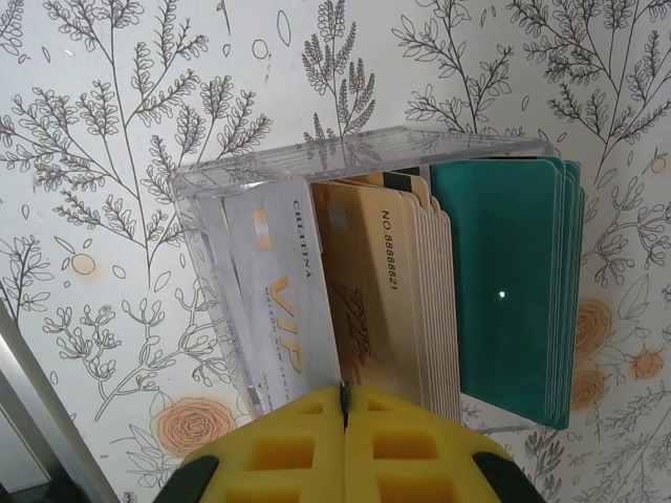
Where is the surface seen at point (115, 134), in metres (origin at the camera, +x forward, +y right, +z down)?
(0.150, -0.082, -0.043)

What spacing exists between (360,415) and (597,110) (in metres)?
0.170

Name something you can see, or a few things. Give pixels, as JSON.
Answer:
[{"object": "clear plastic tray", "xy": [211, 210]}]

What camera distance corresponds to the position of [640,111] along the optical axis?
0.176m

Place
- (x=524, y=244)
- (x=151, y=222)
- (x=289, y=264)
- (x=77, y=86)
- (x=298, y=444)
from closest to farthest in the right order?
(x=298, y=444) → (x=289, y=264) → (x=524, y=244) → (x=77, y=86) → (x=151, y=222)

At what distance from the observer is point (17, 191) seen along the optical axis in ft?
0.500

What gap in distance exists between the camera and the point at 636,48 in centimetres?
16.6

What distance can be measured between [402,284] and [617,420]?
0.709 feet

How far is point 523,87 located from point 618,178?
66mm

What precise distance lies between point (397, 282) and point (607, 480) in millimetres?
255

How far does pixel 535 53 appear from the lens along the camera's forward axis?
0.161 meters

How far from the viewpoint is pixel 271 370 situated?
4.16 inches

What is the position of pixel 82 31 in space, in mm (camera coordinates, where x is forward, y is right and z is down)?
(137, -87, -74)

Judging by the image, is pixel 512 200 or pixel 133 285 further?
pixel 133 285

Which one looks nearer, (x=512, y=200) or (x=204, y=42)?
(x=512, y=200)

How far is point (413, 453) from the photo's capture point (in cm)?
7.3

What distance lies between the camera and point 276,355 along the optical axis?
0.338 feet

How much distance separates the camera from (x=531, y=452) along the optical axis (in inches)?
9.55
